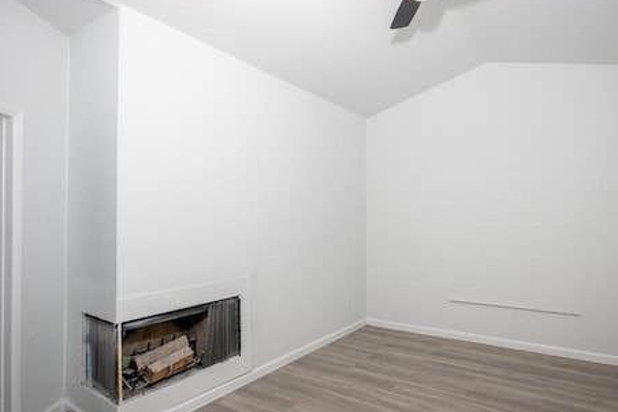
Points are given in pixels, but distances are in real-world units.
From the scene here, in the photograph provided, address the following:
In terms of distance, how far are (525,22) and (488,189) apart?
164cm

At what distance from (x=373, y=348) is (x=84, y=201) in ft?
9.65

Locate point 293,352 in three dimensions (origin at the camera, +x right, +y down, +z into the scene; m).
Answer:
(-0.14, 1.44, 3.48)

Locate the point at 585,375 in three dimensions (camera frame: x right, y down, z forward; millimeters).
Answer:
(2447, 1493, 2847)

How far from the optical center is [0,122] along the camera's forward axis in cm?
240

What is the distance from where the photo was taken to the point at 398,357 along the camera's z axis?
344 centimetres

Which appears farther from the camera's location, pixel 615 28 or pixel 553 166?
pixel 553 166

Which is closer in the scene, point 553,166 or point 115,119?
point 115,119

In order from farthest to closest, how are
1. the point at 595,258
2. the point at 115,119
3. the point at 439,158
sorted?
the point at 439,158 > the point at 595,258 > the point at 115,119

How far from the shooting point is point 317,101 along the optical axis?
407 centimetres

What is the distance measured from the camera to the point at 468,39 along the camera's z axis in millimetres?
3372

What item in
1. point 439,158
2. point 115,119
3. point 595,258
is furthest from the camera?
point 439,158

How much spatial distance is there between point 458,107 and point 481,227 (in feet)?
4.69

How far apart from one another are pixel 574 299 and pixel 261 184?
3.27 m

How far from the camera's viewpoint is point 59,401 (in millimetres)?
2605

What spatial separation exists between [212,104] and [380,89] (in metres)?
2.05

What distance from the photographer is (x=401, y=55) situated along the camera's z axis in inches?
138

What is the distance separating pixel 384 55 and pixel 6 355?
11.9ft

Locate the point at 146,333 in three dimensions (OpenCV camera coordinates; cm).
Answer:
(-111, 90, 259)

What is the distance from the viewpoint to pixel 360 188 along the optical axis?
4690mm

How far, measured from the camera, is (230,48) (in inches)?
119

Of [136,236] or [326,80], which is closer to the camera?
[136,236]

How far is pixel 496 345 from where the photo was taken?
12.0 ft
